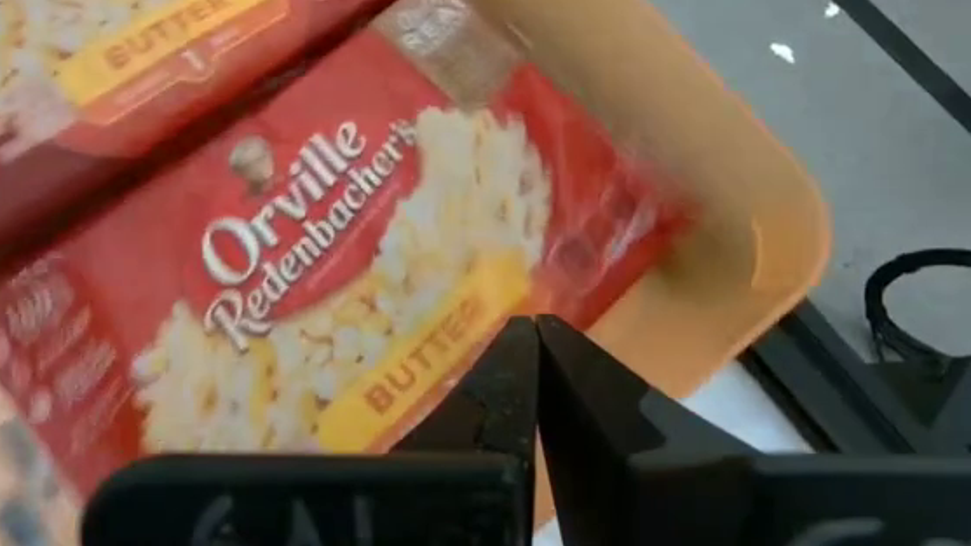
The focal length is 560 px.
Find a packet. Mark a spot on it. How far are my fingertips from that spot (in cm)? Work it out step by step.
Where the fingertips would meet: pixel (531, 336), depth ≈ 10.9 cm
Packet: pixel (265, 313), depth ≈ 14.3 cm
Ahead = object depth − fingertip depth = 14.3 − 10.9 = 3.4 cm
Right of the fingertips ≈ -6.4 cm
Down from the fingertips ≈ 0.0 cm
Total distance = √(ahead² + right² + down²) = √(3.4² + (-6.4)² + 0.0²) = 7.2 cm
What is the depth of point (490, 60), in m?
0.166
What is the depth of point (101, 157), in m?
0.146
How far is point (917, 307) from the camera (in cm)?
104.8
